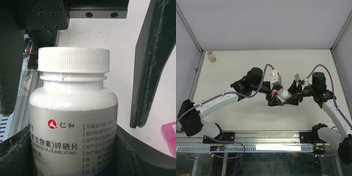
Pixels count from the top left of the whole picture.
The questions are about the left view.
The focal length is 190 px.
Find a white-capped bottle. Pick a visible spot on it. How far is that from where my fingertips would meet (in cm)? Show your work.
Where the fingertips would meet: pixel (73, 123), depth ≈ 14.9 cm
White-capped bottle: pixel (75, 110), depth ≈ 8.8 cm
Forward = object depth - fingertip depth = 8.8 - 14.9 = -6.1 cm
Right of the fingertips ≈ 0.1 cm
Down from the fingertips ≈ -1.4 cm
Distance = sqrt(forward^2 + right^2 + down^2) = sqrt((-6.1)^2 + 0.1^2 + (-1.4)^2) = 6.3 cm
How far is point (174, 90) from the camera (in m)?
0.39
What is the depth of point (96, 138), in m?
0.09
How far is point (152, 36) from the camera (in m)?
0.10
